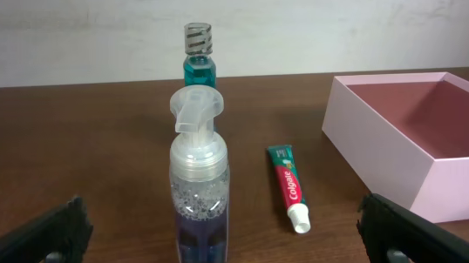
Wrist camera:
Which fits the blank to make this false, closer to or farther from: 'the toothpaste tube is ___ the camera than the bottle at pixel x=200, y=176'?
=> closer to
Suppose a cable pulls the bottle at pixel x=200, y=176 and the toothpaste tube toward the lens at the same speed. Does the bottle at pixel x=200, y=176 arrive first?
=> yes
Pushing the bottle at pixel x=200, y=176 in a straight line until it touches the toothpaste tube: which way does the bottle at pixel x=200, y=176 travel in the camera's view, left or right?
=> right
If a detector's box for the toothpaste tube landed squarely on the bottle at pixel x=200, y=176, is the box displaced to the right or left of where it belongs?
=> left
